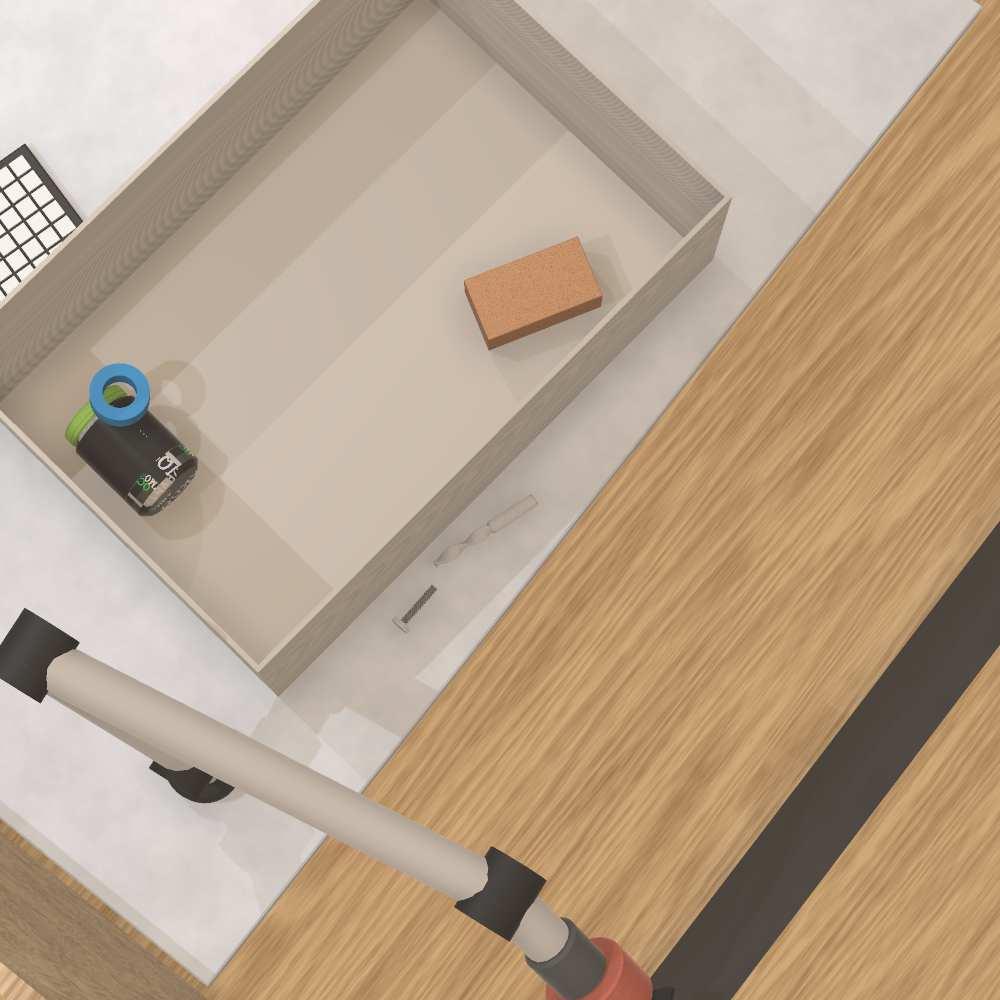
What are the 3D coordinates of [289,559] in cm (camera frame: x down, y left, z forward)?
(5.7, 20.2, 257.1)

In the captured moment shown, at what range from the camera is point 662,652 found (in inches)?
130.75

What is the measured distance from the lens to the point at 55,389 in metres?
2.60

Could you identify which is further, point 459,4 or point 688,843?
point 688,843

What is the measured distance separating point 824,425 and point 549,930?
129.8 cm

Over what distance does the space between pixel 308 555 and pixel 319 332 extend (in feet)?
0.72

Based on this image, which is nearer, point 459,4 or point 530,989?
point 459,4

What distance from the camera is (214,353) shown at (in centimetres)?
260.6

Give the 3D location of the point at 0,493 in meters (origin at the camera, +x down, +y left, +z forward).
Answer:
(-0.006, 0.481, 2.585)

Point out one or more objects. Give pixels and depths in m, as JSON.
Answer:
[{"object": "box", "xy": [533, 293], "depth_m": 2.569}, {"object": "jar", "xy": [133, 455], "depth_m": 2.510}]

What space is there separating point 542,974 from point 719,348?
1320mm

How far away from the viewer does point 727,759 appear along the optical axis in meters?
3.30

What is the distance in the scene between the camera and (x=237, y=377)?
8.535 ft

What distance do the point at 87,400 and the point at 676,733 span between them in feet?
3.33

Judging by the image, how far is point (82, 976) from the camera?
2523 mm

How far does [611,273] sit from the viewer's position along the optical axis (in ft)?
8.60

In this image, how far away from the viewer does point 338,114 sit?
2.65m

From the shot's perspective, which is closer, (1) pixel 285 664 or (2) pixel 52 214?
(1) pixel 285 664
